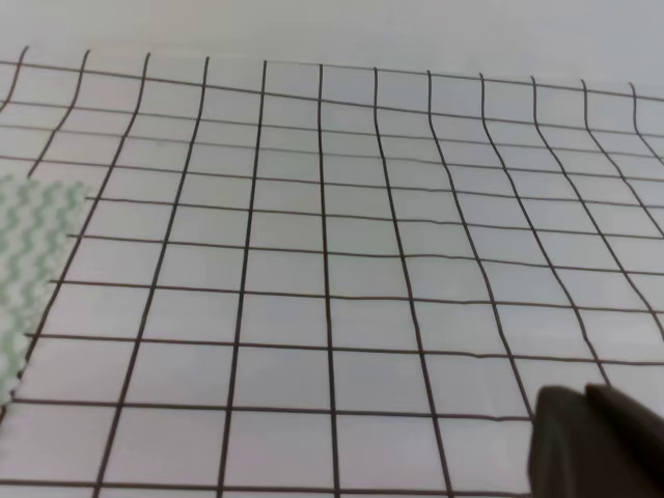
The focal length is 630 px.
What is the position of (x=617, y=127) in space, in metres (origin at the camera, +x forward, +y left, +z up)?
(0.548, -0.256, 0.121)

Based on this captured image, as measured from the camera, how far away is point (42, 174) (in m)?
0.38

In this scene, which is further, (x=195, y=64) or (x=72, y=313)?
(x=195, y=64)

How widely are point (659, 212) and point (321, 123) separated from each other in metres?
0.26

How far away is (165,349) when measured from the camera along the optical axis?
29.7 cm

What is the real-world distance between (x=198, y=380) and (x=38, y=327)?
81 millimetres

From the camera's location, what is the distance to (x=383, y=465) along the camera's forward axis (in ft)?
0.88

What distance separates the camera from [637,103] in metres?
0.56

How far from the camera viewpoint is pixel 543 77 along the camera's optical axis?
21.91 inches

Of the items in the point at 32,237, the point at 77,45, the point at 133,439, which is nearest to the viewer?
the point at 133,439

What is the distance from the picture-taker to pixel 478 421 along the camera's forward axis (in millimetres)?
293

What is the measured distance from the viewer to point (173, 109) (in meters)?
0.47

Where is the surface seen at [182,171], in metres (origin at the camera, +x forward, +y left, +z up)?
(0.410, 0.090, 0.062)

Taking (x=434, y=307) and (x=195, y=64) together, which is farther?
(x=195, y=64)

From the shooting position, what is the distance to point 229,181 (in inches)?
16.17

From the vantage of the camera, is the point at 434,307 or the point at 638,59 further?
the point at 638,59

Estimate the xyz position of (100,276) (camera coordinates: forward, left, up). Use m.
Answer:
(0.327, 0.114, -0.005)

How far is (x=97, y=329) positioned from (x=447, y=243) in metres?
0.21

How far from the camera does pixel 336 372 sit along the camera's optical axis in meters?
0.30

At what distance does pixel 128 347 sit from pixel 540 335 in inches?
8.40

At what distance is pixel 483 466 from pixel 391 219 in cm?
17.7

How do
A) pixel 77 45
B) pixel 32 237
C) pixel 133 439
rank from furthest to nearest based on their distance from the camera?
pixel 77 45
pixel 32 237
pixel 133 439

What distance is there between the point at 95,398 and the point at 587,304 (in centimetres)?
27.1
